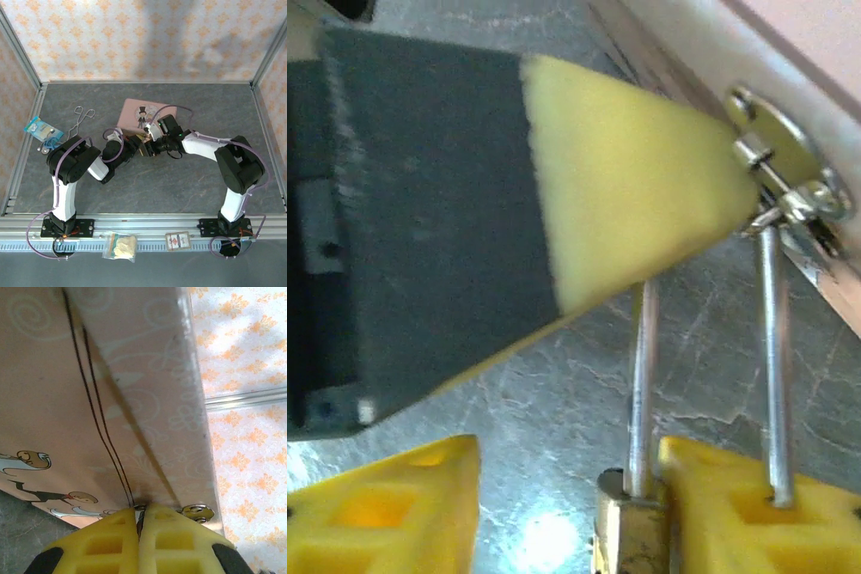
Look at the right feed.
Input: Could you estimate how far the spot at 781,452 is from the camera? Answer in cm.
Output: The depth is 7.1 cm.
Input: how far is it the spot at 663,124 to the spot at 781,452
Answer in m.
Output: Around 0.052 m.
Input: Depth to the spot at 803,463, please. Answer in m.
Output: Depth: 0.121 m.
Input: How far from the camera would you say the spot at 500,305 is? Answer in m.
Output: Estimated at 0.062 m.
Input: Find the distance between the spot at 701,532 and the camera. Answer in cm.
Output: The spot at 701,532 sits about 6.7 cm away.
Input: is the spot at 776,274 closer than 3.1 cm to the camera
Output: no
